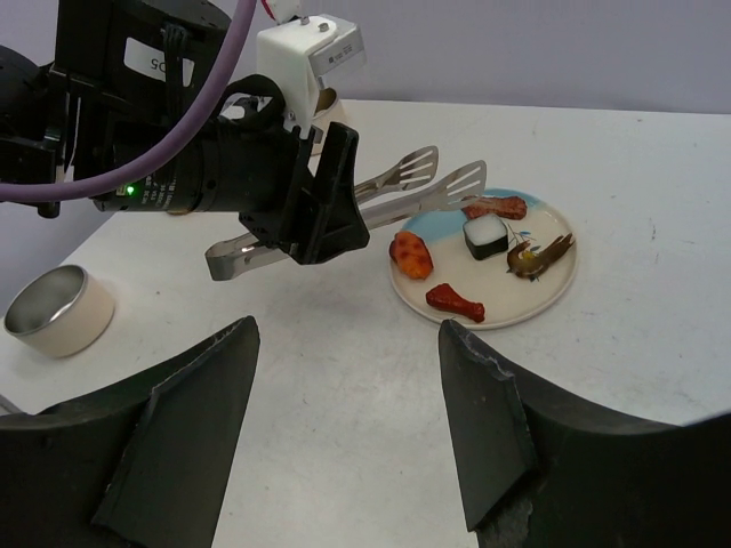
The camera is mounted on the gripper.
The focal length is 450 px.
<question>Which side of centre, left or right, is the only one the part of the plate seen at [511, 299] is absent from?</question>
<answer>left</answer>
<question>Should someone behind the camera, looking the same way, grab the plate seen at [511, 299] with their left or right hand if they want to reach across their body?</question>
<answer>left</answer>
